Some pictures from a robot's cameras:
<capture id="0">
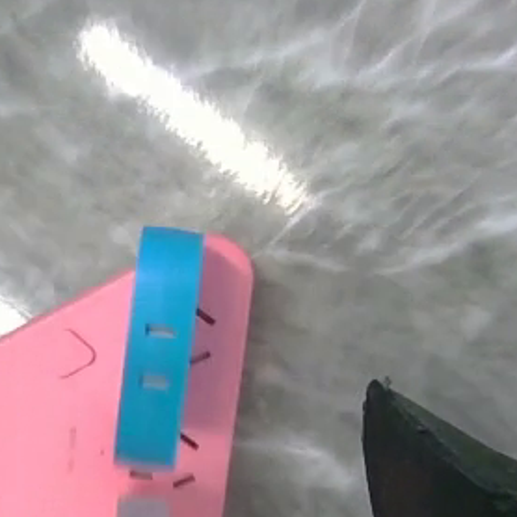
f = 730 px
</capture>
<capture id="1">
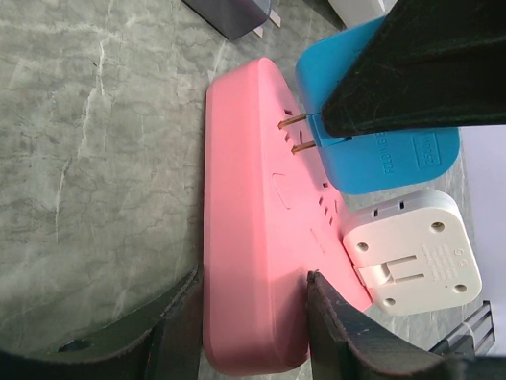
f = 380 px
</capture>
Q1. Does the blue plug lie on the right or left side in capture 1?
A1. right

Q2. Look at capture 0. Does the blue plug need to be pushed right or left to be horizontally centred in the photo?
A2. right

